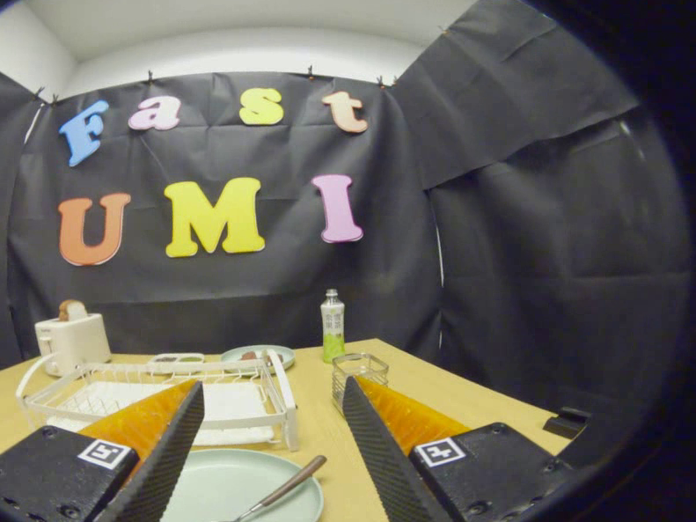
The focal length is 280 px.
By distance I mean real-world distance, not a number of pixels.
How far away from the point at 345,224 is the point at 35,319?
4.183ft

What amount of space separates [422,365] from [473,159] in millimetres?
790

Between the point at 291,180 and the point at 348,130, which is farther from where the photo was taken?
the point at 348,130

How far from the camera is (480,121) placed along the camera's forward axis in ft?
2.652

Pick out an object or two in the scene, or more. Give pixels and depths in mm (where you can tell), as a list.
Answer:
- white dish rack [288, 404]: 288 mm
- table [337, 467]: 238 mm
- clear basket [361, 376]
- pale green plate [233, 503]

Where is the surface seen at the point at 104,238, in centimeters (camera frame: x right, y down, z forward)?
(-81.9, -10.2, 70.4)

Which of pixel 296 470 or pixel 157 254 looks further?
pixel 157 254

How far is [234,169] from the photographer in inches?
35.94

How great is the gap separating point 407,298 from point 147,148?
1197 mm

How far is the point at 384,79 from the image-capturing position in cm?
125.1

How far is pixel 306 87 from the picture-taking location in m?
1.085

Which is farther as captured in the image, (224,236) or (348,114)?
(348,114)

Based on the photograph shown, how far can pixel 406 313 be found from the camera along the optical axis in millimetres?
1069

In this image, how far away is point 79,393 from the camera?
27.9 centimetres

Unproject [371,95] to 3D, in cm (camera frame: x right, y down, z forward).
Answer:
(18.5, -94.8, 119.8)

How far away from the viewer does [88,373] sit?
0.326 metres

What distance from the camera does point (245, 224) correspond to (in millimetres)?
910

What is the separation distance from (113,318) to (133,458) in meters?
0.963
